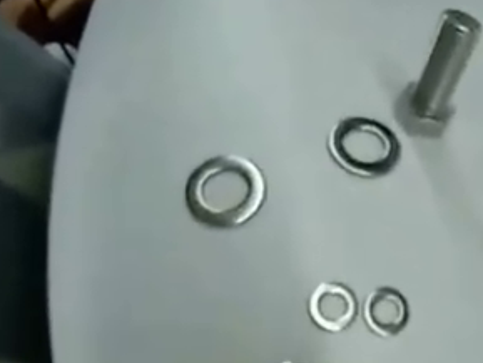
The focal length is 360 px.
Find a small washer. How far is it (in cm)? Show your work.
Pixel: (223, 218)
Opposite edges: (186, 191), (264, 191)
Size in pixels = 264 - 186 = 78 px
True size: about 3.6 cm
Depth = focal length * true size / size in pixels = 360 * 3.6 / 78 = 16.6 cm
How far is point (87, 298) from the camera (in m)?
0.14
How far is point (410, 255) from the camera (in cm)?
14.5
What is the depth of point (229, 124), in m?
0.17
